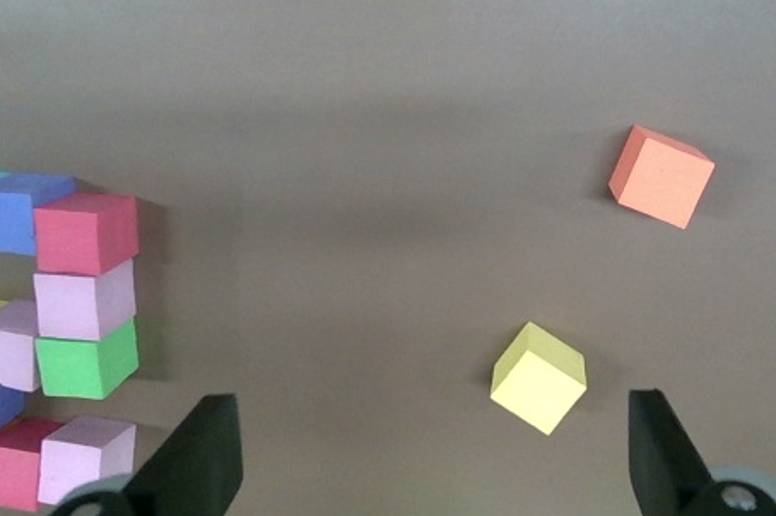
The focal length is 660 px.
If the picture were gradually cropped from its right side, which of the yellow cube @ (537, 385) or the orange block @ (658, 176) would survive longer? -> the yellow cube
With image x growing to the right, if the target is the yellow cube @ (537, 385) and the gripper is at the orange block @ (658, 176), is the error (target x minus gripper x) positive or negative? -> negative
